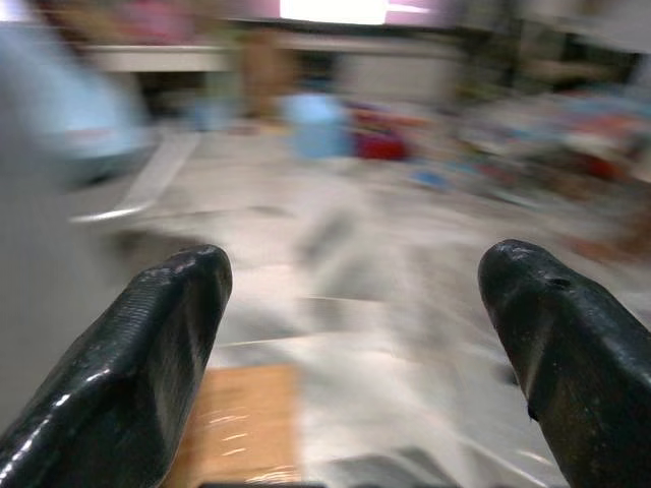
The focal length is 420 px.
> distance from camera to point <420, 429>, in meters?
approximately 0.94 m
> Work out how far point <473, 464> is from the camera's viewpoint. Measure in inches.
approximately 35 in
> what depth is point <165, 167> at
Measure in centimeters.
approximately 97 cm
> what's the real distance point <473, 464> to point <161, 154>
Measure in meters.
approximately 1.02 m
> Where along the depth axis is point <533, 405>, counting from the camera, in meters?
approximately 0.08 m
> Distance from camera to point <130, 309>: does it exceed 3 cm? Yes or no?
yes
